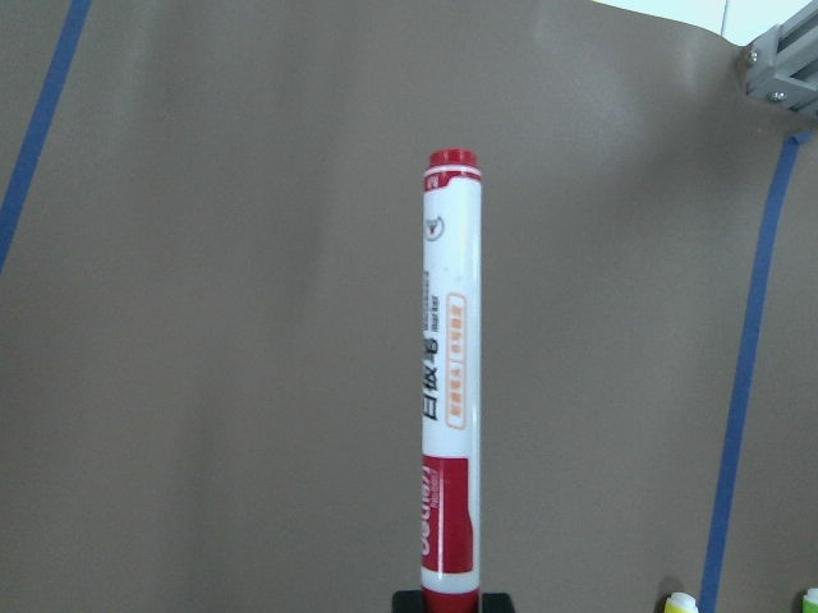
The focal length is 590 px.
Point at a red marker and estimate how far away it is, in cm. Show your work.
Location: (450, 485)
Edges: (423, 381), (480, 381)
Apparent size = 480 - 423 = 57 px
Real size: about 1.3 cm
Distance = focal length * real size / apparent size = 590 * 1.3 / 57 = 13.5 cm
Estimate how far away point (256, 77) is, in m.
0.32
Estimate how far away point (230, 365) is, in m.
0.30
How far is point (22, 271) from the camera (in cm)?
29.6
